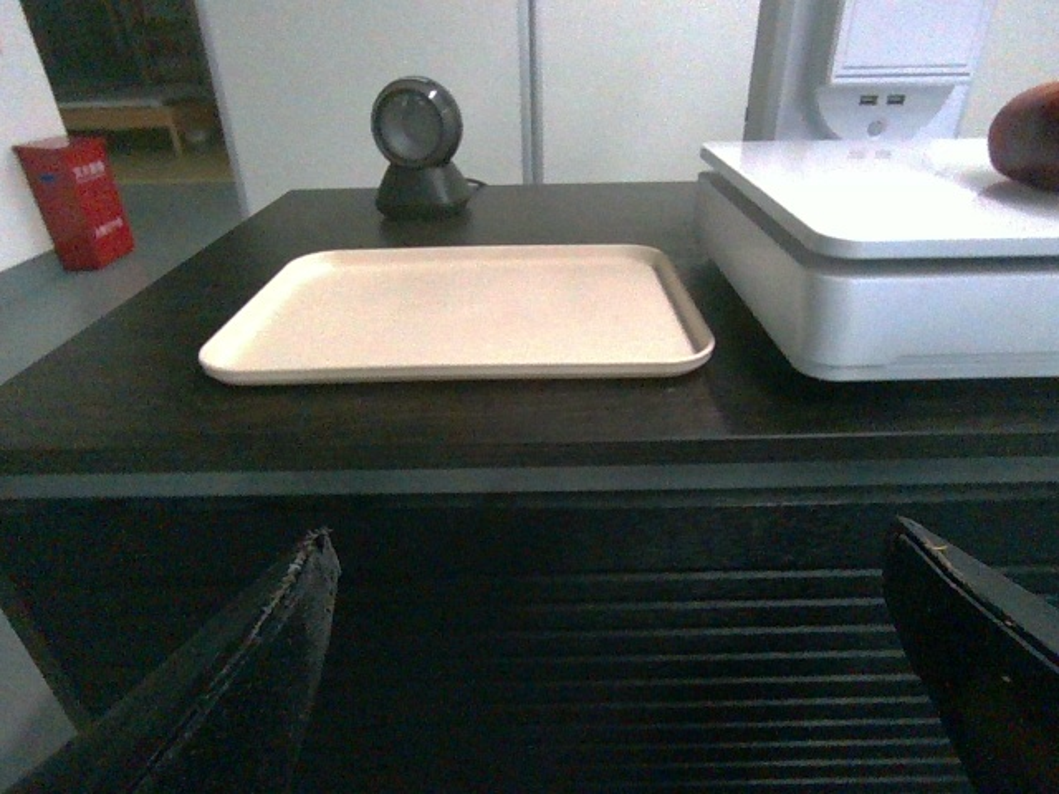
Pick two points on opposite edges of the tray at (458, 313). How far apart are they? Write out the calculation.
True size ≈ 30.5 cm
Endpoints: (233, 318), (696, 308)
Apparent size = √((696 − 233)² + (318 − 308)²) = 463 px
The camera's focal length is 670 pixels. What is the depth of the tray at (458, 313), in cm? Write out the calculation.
Distance from the camera = focal length × true size / apparent size = 670 × 30.5 / 463 = 44.1 cm
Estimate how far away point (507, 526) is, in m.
0.342
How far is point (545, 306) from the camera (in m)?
0.472
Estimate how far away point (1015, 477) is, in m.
0.332
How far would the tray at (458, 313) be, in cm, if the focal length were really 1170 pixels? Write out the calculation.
Distance from the camera = focal length × true size / apparent size = 1170 × 30.5 / 463 = 77.1 cm
